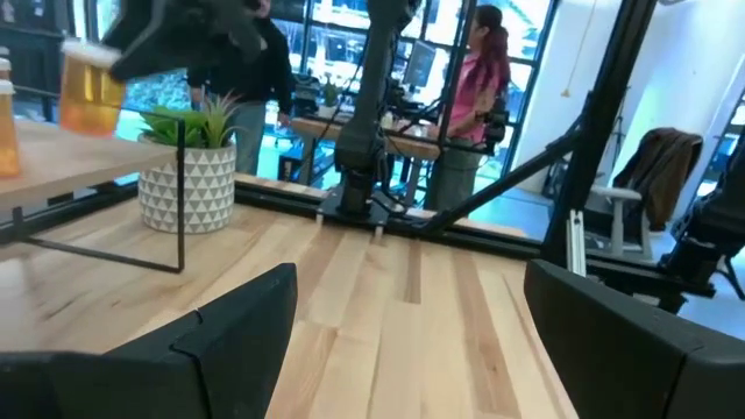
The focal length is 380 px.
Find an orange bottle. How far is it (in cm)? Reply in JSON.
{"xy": [90, 86], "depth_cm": 28.5}
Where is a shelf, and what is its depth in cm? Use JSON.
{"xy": [70, 163], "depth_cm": 29.9}
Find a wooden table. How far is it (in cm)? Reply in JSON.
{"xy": [384, 314], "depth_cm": 43.7}
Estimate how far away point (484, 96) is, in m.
1.971
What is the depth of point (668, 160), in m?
1.928
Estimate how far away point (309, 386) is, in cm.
31.6
